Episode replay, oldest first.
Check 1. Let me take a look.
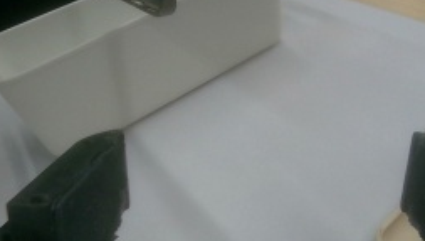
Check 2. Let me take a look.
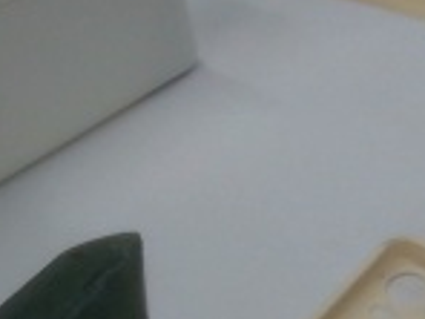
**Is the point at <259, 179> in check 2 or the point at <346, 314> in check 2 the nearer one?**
The point at <346, 314> in check 2.

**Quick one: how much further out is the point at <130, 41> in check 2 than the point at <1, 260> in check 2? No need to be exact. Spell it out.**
Sixty-one millimetres.

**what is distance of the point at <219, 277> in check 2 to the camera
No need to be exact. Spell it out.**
Two hundred seventy-nine millimetres.

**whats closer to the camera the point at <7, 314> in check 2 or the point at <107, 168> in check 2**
The point at <7, 314> in check 2.

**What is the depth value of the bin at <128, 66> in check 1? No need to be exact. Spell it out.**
Three hundred nine millimetres.

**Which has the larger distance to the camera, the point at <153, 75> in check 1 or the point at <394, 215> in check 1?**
The point at <153, 75> in check 1.

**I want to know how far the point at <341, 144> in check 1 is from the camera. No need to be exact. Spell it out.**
Two hundred seventy-seven millimetres.

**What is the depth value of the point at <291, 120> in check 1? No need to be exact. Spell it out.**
Three hundred eight millimetres.

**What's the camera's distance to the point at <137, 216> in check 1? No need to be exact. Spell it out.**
Two hundred sixty-eight millimetres.

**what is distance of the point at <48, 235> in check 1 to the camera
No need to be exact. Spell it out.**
Sixty-five millimetres.

